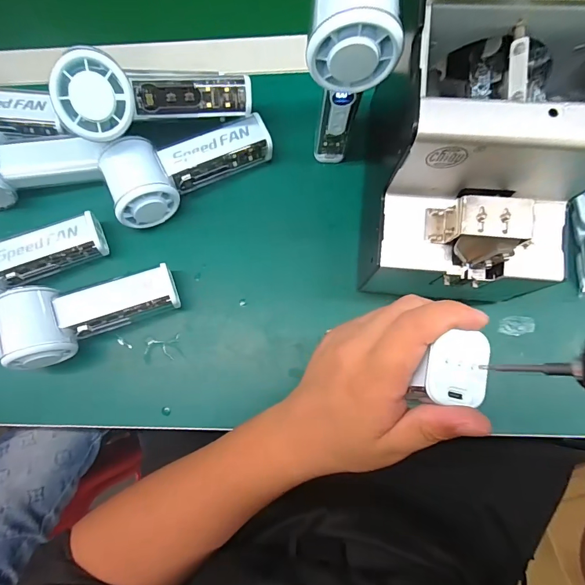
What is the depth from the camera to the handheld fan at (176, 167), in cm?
34.1
